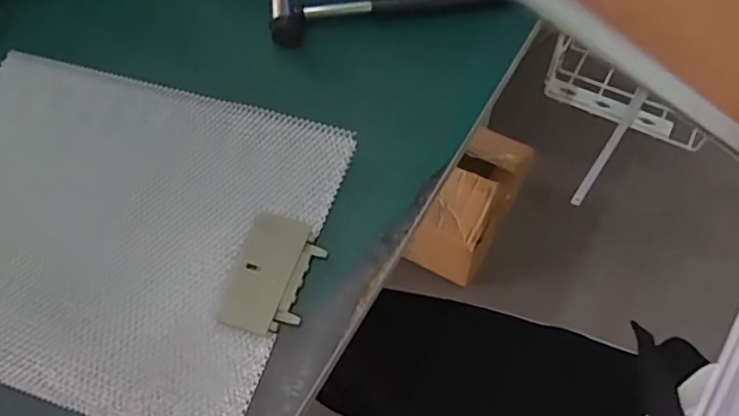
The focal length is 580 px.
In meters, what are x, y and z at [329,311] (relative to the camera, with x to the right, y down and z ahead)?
(-0.027, 0.071, 0.395)

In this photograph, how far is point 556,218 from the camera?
1.151m

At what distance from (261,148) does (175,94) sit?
3.69 inches

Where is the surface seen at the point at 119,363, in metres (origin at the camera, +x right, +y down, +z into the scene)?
(-0.163, 0.102, 0.378)

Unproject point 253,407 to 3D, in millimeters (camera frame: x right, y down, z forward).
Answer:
(-74, 127, 367)

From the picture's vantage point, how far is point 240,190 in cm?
43.9

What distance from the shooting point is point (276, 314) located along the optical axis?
39.1cm

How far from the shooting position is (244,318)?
1.280 feet

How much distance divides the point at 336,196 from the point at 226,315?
0.388ft

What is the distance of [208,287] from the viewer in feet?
1.323

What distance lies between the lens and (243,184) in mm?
441

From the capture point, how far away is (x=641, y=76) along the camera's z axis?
27.7 centimetres

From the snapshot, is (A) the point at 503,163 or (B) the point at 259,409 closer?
(B) the point at 259,409

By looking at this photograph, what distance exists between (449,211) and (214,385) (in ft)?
2.285

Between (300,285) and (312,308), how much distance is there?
1.9cm

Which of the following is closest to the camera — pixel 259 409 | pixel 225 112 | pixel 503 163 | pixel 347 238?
pixel 259 409

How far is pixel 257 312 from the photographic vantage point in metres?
0.391

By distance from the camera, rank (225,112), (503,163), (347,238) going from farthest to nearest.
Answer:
(503,163) → (225,112) → (347,238)

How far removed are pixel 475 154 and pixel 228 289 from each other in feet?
2.297

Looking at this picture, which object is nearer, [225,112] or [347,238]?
[347,238]

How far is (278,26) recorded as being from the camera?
0.510 meters

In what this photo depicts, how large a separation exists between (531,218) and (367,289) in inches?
32.59

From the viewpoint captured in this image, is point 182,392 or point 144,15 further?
point 144,15
